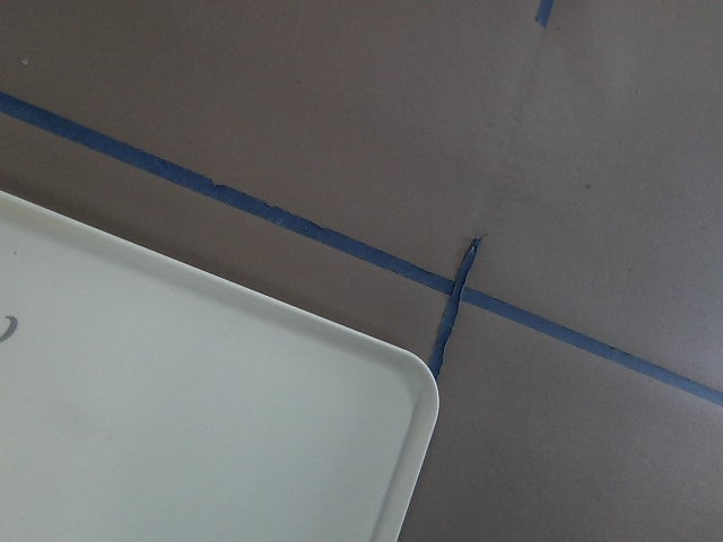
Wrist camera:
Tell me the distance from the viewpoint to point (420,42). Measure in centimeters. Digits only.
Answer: 34.6
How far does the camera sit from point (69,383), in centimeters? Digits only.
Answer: 26.5
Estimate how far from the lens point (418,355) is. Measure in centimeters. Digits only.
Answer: 33.6
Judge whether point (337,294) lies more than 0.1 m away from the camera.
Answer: yep
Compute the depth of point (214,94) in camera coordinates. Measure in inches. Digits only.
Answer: 11.8
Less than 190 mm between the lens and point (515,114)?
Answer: nope
